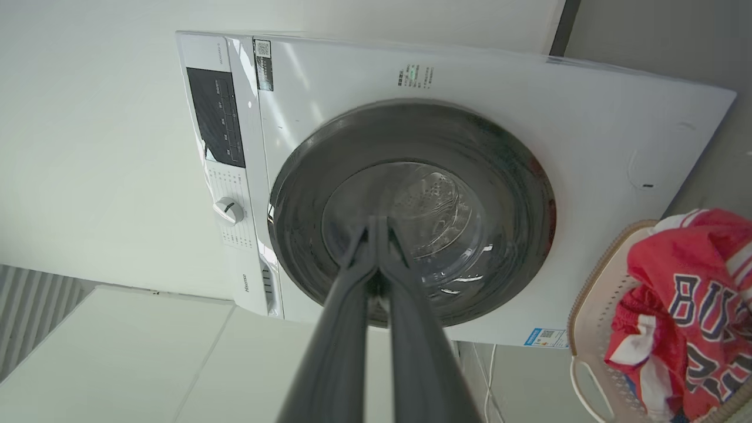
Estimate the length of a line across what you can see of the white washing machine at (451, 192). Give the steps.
Physical span ≈ 81.7 cm
Edge pixels: (204, 169), (663, 212)
Apparent span = √((663 − 204)² + (212 − 169)²) = 461 px
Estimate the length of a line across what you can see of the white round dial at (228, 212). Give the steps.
Physical span ≈ 5.2 cm
Edge pixels: (220, 199), (236, 223)
Apparent span = √((236 − 220)² + (223 − 199)²) = 29 px
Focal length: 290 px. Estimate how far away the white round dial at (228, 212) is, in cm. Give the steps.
Depth = focal length × physical span / apparent span = 290 × 5.2 / 29 = 52.0 cm
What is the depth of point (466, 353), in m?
1.436
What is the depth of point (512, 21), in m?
0.859
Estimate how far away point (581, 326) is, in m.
0.531
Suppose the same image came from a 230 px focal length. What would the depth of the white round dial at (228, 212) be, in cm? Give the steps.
Depth = focal length × physical span / apparent span = 230 × 5.2 / 29 = 41.2 cm
